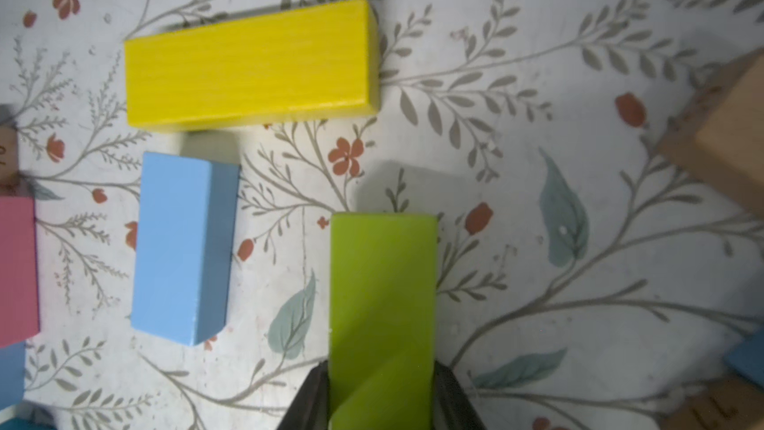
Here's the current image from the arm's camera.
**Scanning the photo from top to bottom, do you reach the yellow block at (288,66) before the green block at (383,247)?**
yes

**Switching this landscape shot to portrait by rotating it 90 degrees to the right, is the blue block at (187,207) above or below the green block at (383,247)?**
above

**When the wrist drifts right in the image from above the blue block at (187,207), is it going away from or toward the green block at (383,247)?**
toward

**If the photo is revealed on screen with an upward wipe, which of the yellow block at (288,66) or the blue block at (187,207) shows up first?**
the blue block

